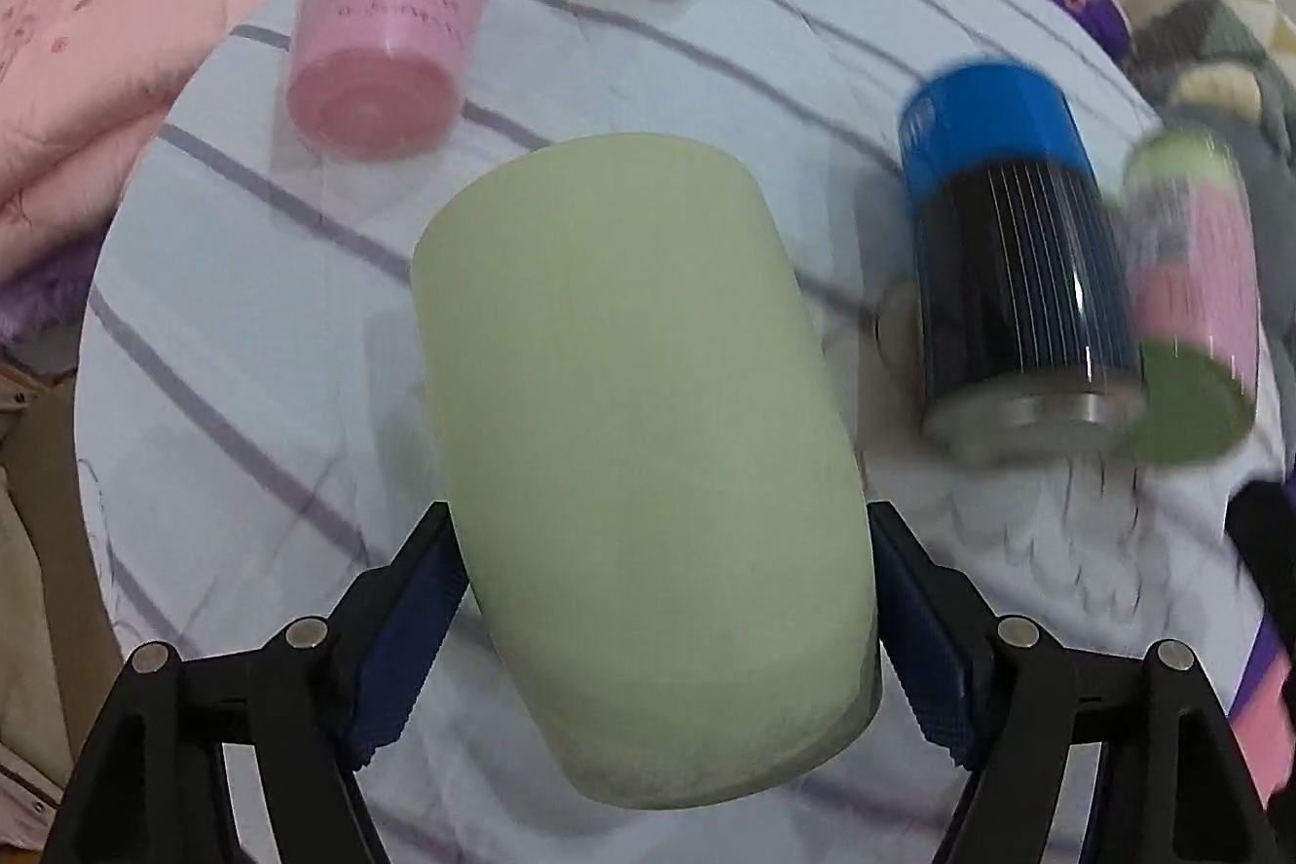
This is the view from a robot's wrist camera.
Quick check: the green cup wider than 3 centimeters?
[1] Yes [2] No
[1]
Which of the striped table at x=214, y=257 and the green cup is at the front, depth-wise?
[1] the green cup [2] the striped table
[1]
